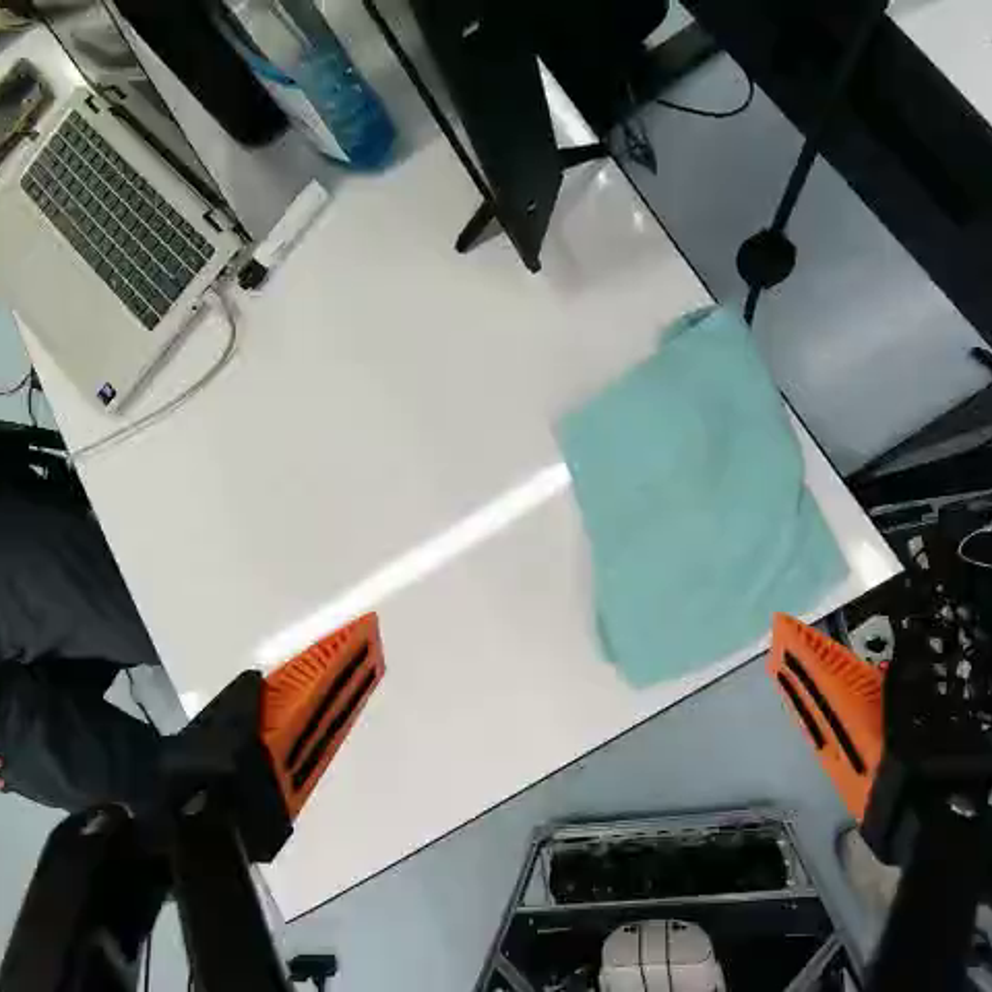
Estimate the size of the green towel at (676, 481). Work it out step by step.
Physical size ≈ 22.3 cm
Opposite edges: (634, 369), (739, 648)
Size in pixels = √((739 − 634)² + (648 − 369)²) = 298 px
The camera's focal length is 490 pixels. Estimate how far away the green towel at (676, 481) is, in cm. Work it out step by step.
Distance = focal length × physical size / size in pixels = 490 × 22.3 / 298 = 36.7 cm
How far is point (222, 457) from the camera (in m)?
0.454
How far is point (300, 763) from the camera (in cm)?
13.1
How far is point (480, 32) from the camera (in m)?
0.223
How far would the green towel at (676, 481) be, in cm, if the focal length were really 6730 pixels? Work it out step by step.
Distance = focal length × physical size / size in pixels = 6730 × 22.3 / 298 = 503.6 cm
